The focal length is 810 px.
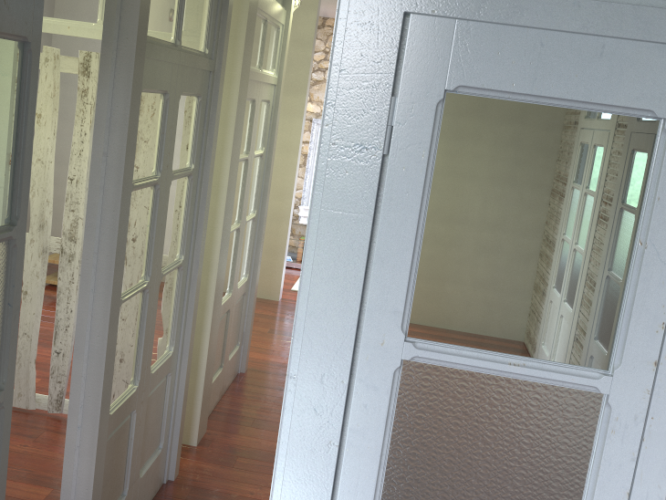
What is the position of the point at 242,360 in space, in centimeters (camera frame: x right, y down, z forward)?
(-66, 81, 588)

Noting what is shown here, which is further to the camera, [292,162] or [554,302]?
[292,162]

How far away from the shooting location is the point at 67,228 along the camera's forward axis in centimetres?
449

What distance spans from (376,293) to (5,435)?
1216 mm

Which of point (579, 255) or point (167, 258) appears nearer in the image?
point (579, 255)

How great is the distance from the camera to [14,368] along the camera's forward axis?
2.09 m

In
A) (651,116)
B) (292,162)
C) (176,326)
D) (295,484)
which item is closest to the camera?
(651,116)

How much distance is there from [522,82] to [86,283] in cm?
186

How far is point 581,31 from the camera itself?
133cm

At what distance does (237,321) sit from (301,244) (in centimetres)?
428

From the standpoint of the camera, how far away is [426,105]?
54.6 inches

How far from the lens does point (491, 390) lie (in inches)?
58.0

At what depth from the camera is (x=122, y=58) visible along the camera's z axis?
2619 mm

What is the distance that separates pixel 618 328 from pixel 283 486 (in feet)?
2.20

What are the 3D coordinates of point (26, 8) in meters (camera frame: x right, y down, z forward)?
(-0.72, -0.56, 1.85)

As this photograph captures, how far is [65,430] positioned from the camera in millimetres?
4540

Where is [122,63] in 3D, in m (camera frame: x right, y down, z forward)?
(-0.69, -0.61, 2.62)

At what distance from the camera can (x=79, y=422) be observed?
2848 millimetres

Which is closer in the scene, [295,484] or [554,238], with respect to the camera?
[554,238]

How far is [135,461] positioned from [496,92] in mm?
2718

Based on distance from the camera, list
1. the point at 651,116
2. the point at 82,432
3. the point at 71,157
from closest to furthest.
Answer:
the point at 651,116 → the point at 82,432 → the point at 71,157

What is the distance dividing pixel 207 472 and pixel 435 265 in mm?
3204

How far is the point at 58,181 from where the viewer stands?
26.6ft
